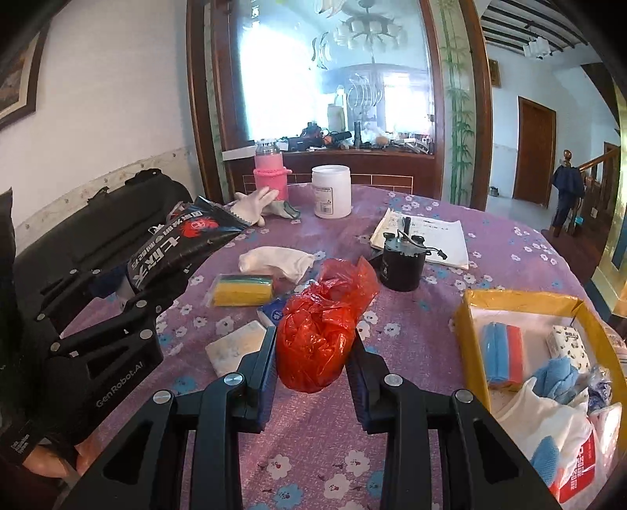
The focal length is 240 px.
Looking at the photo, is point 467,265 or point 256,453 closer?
point 256,453

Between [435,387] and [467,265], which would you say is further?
[467,265]

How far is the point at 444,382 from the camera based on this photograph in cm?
18.0

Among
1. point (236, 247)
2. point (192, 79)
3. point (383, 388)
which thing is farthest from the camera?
point (192, 79)

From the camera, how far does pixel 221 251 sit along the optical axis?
0.432m

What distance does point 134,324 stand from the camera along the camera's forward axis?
10.3cm

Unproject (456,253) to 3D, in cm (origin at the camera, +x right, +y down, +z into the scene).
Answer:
(25.2, -3.0, 35.8)

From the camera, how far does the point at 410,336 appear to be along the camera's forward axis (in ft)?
0.766

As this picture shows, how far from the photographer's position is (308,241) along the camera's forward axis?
0.434 m

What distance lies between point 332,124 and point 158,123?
122.5 cm

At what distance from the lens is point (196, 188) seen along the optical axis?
5.537 feet

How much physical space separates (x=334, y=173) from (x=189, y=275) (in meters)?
0.392

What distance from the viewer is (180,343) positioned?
0.809 feet

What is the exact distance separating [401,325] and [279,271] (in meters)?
0.171

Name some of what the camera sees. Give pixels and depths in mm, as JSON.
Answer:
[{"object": "table", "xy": [356, 441], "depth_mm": 150}, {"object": "red bag", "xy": [320, 334], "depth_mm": 99}, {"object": "yellow box", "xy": [466, 313], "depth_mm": 202}]

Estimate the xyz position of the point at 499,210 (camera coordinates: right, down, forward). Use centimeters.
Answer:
(279.9, -88.7, 263.4)

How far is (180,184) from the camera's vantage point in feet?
4.397

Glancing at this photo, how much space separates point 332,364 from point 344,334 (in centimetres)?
1.3
